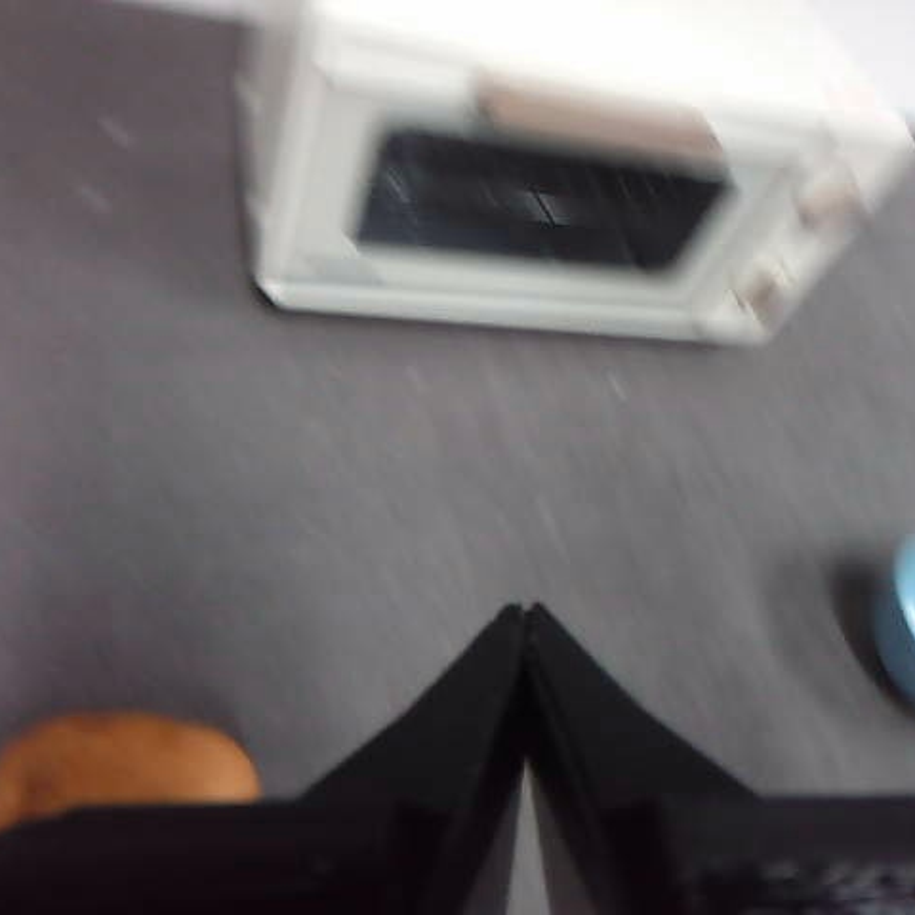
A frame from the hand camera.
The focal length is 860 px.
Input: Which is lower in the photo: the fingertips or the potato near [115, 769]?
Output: the potato near [115, 769]
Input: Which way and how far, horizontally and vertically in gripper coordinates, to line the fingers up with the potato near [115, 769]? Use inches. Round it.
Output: 6 inches to the left, 6 inches down
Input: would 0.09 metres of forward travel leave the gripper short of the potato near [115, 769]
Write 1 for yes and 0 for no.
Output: 1
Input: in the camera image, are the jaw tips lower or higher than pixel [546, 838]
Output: higher
